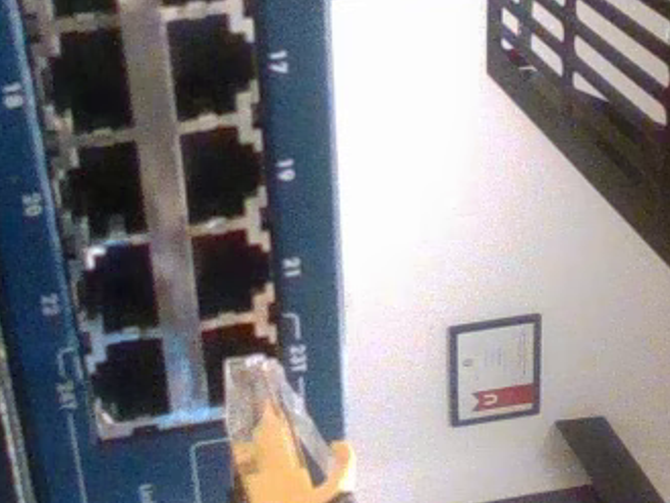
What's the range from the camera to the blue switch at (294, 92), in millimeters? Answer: The camera is 159 mm from the blue switch at (294, 92).
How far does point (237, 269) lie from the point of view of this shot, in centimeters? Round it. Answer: The depth is 17 cm.
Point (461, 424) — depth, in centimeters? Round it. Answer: Depth: 464 cm.
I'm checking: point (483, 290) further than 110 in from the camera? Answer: Yes.
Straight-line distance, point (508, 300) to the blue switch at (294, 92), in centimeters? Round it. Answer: My estimate is 424 cm.
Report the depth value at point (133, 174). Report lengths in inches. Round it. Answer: Maybe 6 in.
